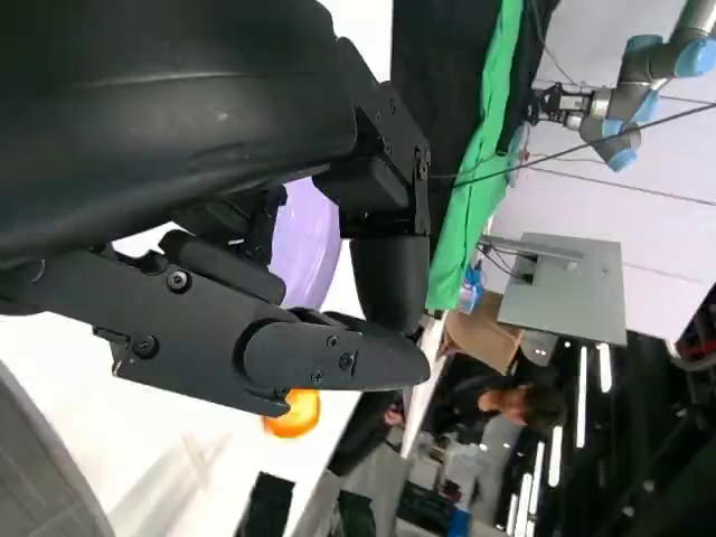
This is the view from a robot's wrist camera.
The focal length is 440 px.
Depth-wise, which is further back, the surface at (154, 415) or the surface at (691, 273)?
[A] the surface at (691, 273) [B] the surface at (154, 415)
[A]

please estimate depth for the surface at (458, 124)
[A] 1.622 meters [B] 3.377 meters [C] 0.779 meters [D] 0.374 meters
[C]

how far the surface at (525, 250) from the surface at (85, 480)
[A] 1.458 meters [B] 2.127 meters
[A]

